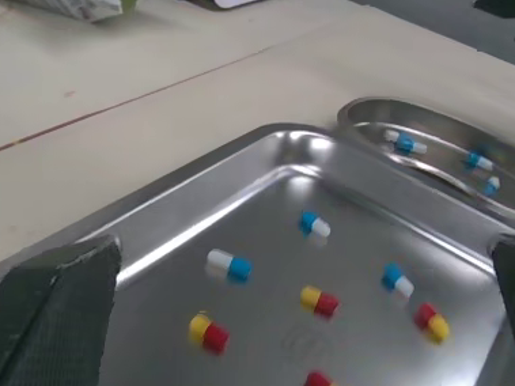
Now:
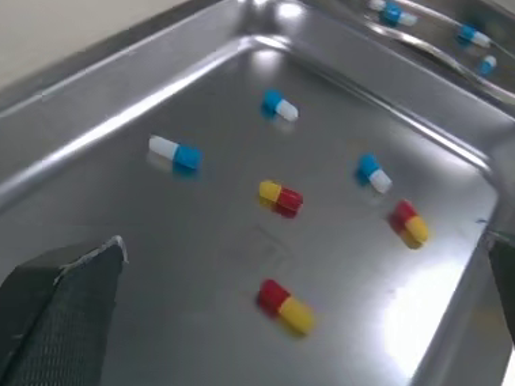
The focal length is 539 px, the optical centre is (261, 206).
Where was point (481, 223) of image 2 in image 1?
[496, 324]
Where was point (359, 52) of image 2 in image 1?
[380, 177]
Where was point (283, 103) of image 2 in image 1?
[317, 221]
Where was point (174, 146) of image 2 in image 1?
[229, 258]
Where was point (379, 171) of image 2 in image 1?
[403, 278]
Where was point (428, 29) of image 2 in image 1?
[438, 156]
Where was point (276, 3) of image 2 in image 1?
[308, 138]
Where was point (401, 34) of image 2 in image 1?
[415, 162]
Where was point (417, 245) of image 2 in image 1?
[439, 341]
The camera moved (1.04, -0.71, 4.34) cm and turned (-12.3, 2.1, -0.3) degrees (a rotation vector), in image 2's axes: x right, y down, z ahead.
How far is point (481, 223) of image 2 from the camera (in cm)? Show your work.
In image 1: (496, 324)
Lens distortion: small
With the camera's turn undone = (496, 324) rotated by (12.3, -2.1, 0.3) degrees = (467, 207)
Shift in y = 207 - 223 = -16 px
Pixels from centre = 207 - 206 = 1 px
Depth = (focal length * move down - pixels from centre * move ahead) / shift = (539 * (-0.71) - 1 * 4.34) / (-16) = (-382.69 - 4.34) / (-16) = -387.03 / (-16) = 24.2 cm
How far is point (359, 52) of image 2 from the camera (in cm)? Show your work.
In image 1: (380, 177)
Lens distortion: small
With the camera's turn undone = (380, 177) rotated by (12.3, -2.1, 0.3) degrees = (364, 59)
Shift in y = 59 - 52 = 7 px, too small to triangulate
Depth: about 29.5 cm
